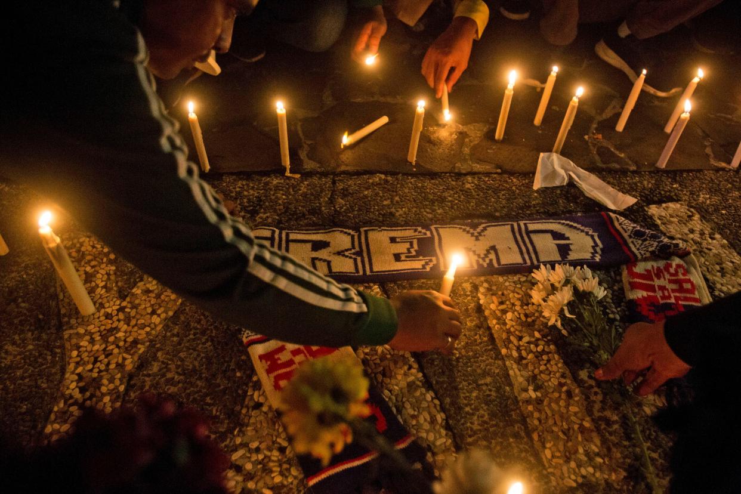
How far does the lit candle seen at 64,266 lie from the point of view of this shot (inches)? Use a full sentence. Measured from the camera, the lit candle seen at 64,266 is 31.6 in away.
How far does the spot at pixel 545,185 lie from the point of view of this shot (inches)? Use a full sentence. Measured from the camera, the spot at pixel 545,185 is 46.1 in away.
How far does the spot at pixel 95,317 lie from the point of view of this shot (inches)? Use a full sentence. Measured from the camera, the spot at pixel 95,317 is 34.1 in away.
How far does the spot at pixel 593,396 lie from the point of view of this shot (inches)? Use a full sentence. Measured from the camera, the spot at pixel 593,396 is 31.8 in away.
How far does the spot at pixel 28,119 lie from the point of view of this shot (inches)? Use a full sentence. Measured from the camera, the spot at pixel 28,119 is 20.2 in away.
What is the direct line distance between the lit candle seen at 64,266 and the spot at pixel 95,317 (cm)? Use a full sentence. The direct distance between the lit candle seen at 64,266 and the spot at pixel 95,317 works out to 10.5 cm.
